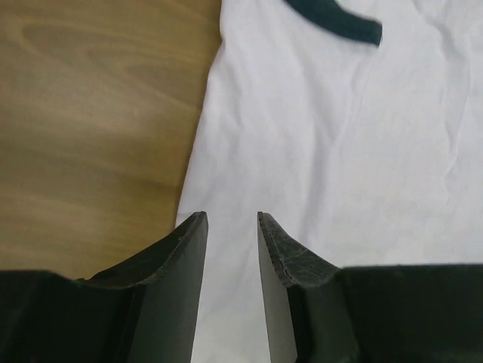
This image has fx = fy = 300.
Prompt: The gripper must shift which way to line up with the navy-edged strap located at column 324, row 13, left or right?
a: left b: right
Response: b: right

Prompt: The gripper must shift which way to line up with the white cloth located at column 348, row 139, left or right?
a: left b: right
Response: b: right

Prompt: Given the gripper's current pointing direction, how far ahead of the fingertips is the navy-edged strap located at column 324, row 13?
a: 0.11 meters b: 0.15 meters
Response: b: 0.15 meters

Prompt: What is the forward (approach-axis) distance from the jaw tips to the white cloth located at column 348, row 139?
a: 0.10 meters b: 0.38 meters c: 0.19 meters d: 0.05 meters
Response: a: 0.10 meters

